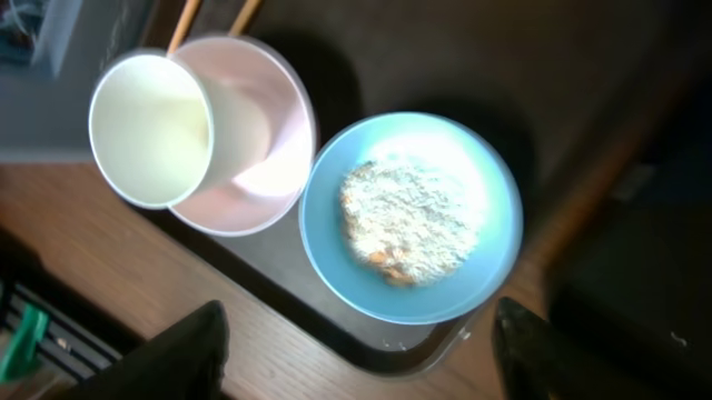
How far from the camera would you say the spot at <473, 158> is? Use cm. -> 21.7 cm.
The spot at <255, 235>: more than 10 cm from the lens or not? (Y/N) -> Y.
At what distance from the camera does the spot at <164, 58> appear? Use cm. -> 17.3 cm.
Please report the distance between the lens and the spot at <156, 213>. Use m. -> 0.294 m.
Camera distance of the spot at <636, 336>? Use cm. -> 22.8 cm.
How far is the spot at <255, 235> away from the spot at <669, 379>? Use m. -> 0.294 m.
